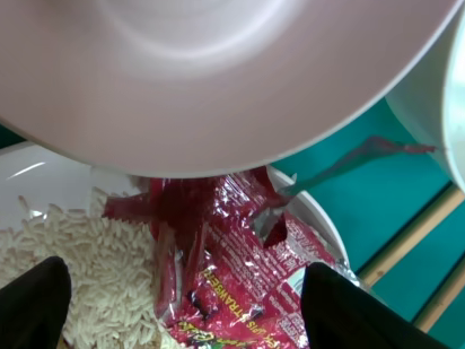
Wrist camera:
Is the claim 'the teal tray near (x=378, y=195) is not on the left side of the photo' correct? Yes
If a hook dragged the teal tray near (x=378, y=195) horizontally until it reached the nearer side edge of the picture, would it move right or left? Right
